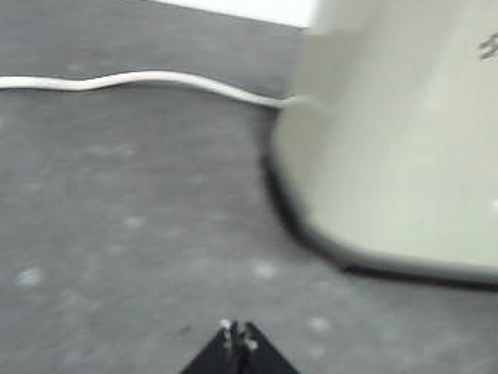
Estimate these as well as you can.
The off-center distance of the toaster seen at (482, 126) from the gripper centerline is 4.7 inches to the right.
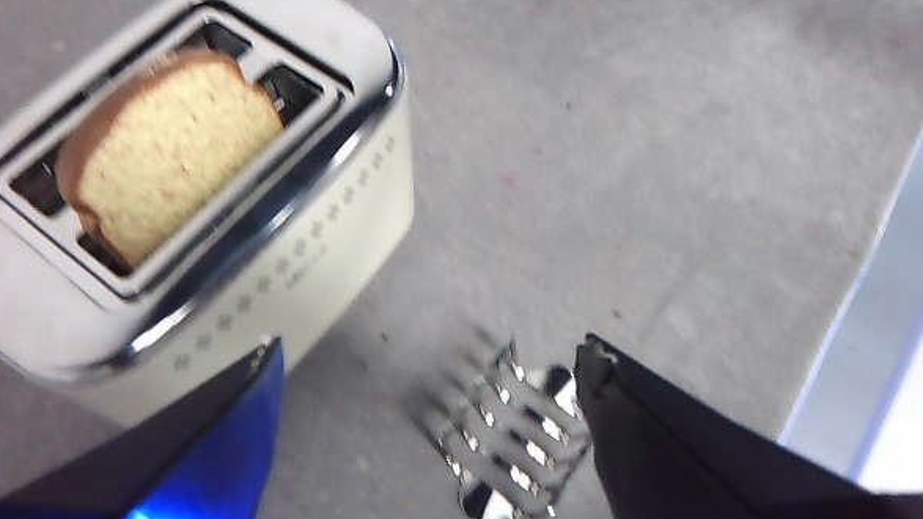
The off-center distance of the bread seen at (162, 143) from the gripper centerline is 4.9 inches to the left.
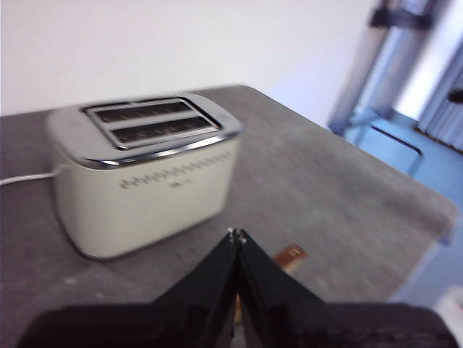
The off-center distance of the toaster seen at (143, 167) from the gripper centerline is 4.3 inches to the left.
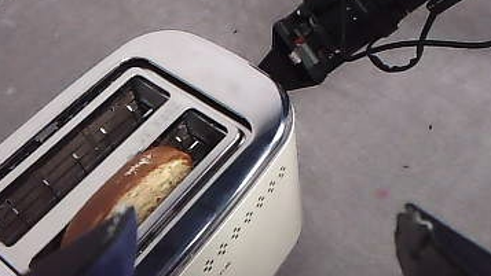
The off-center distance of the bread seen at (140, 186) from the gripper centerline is 3.0 inches to the left.
